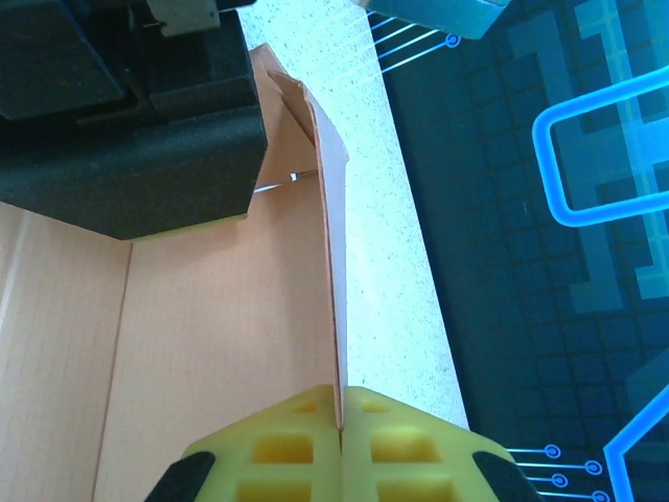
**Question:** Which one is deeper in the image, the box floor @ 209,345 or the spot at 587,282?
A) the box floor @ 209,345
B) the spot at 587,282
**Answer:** B) the spot at 587,282

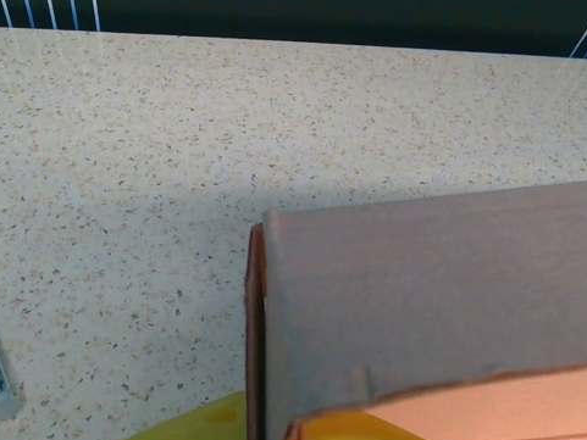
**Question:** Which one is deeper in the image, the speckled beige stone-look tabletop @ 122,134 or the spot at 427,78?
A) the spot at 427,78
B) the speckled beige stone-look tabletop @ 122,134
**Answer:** A) the spot at 427,78

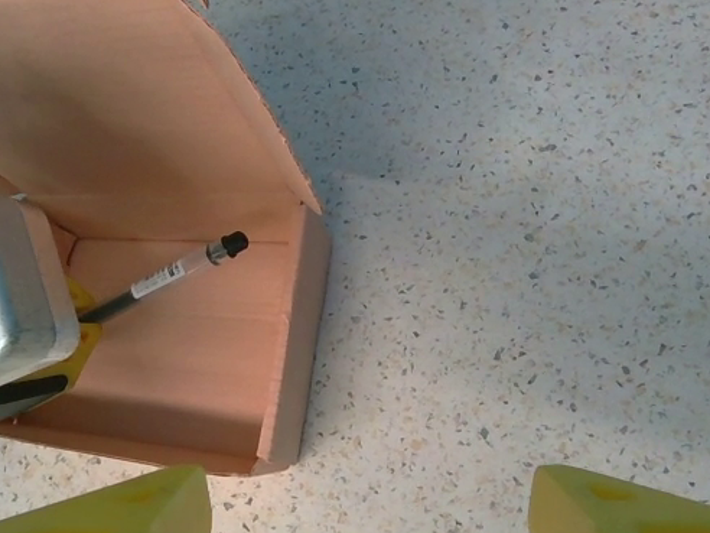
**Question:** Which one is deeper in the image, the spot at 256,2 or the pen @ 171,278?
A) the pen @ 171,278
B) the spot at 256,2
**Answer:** B) the spot at 256,2

